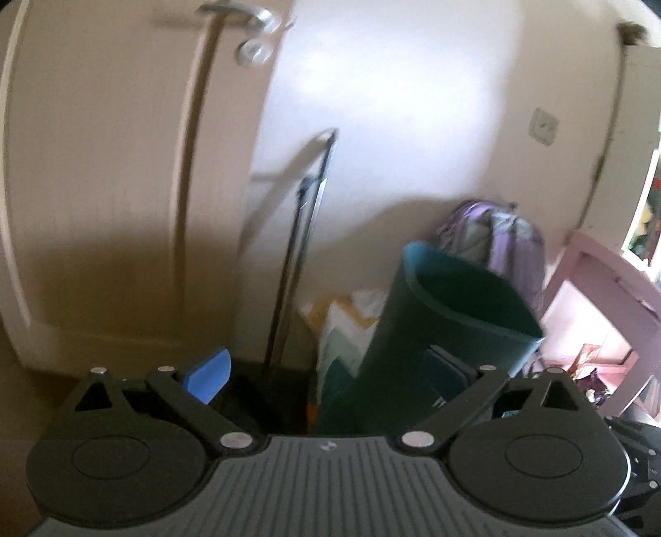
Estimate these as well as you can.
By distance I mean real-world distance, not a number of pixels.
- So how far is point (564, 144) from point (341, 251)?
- Roughly 71.2 centimetres.
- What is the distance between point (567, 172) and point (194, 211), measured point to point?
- Roughly 97.4 centimetres.
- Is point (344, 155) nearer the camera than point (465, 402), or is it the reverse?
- Point (465, 402).
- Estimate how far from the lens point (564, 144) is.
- Roughly 61.2 centimetres.
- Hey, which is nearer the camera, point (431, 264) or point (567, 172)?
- Point (431, 264).
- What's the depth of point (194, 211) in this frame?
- Roughly 57.4 centimetres.
